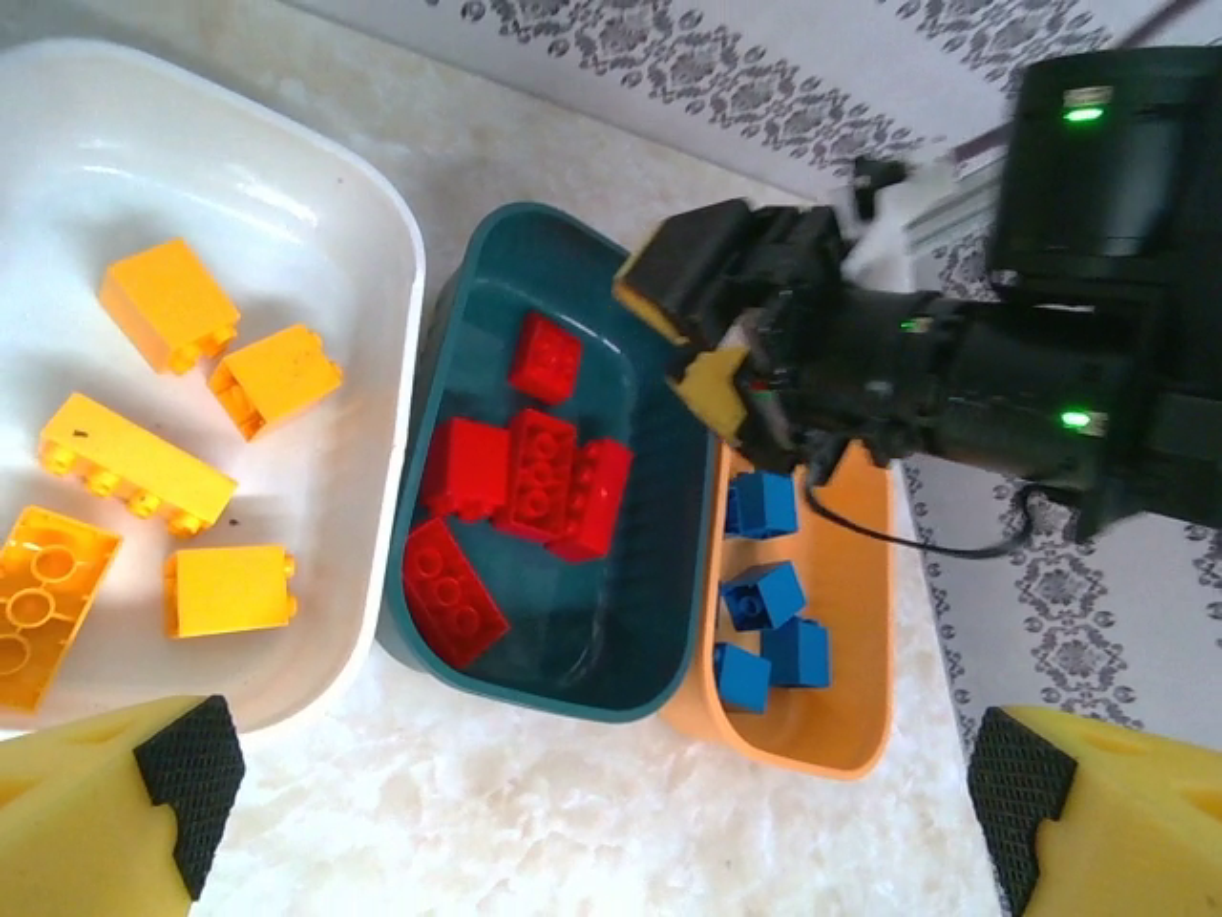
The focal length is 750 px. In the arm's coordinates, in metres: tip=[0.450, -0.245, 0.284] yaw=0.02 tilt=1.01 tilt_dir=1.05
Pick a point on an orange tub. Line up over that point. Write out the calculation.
Orange tub: pixel (825, 734)
Going straight down, the gripper lands at: (168, 738)
Error right in the image ≈ 0.363 m
Error up in the image ≈ 0.007 m
Image right, in the arm's axes = (cos(yaw), sin(yaw)) = (cos(0.02), sin(0.02)) = (1.000, 0.020)
Image up, in the arm's axes = (-sin(yaw), cos(yaw)) = (-0.020, 1.000)
Move = error right × image right + error up × image up = 0.363 × (1.000, 0.020) + 0.007 × (-0.020, 1.000) = (0.363, 0.014) m
New position = tip + move = (0.450, -0.245) + (0.363, 0.014) = (0.813, -0.231) m
Length of the move = √(0.363² + 0.014²) = 0.363 m
Lined up already (within 0.02 m)? 0.363 ≥ 0.02, so no
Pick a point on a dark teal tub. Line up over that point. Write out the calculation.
Dark teal tub: pixel (596, 648)
Going straight down, the gripper lands at: (168, 738)
Error right in the image ≈ 0.201 m
Error up in the image ≈ 0.050 m
Image right, in the arm's axes = (cos(yaw), sin(yaw)) = (cos(0.02), sin(0.02)) = (1.000, 0.020)
Image up, in the arm's axes = (-sin(yaw), cos(yaw)) = (-0.020, 1.000)
Move = error right × image right + error up × image up = 0.201 × (1.000, 0.020) + 0.050 × (-0.020, 1.000) = (0.200, 0.054) m
New position = tip + move = (0.450, -0.245) + (0.200, 0.054) = (0.650, -0.191) m
Length of the move = √(0.200² + 0.054²) = 0.207 m
Lined up already (within 0.02 m)? 0.207 ≥ 0.02, so no
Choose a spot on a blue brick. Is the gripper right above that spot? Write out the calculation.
Blue brick: pixel (766, 597)
Going straight down, the gripper lands at: (168, 738)
Error right in the image ≈ 0.307 m
Error up in the image ≈ 0.087 m
Image right, in the arm's axes = (cos(yaw), sin(yaw)) = (cos(0.02), sin(0.02)) = (1.000, 0.020)
Image up, in the arm's axes = (-sin(yaw), cos(yaw)) = (-0.020, 1.000)
Move = error right × image right + error up × image up = 0.307 × (1.000, 0.020) + 0.087 × (-0.020, 1.000) = (0.305, 0.093) m
New position = tip + move = (0.450, -0.245) + (0.305, 0.093) = (0.755, -0.152) m
Length of the move = √(0.305² + 0.093²) = 0.319 m
Lined up (within 0.02 m)? 0.319 ≥ 0.02, so no
